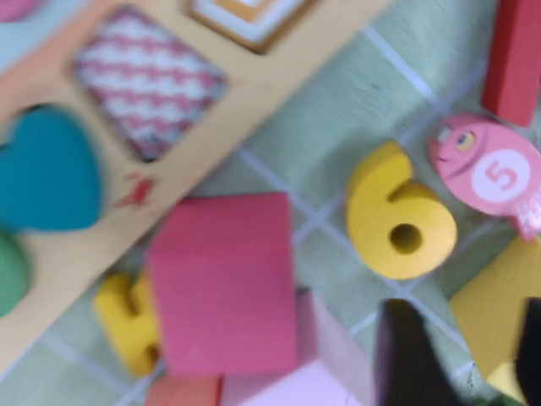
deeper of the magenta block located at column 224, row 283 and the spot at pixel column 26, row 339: spot at pixel column 26, row 339
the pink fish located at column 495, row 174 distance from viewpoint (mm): 132
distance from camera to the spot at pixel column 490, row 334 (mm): 147
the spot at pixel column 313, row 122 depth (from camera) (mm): 146
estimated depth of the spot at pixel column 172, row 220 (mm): 143
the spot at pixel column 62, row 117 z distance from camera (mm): 135
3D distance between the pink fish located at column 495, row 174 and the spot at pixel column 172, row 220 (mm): 86
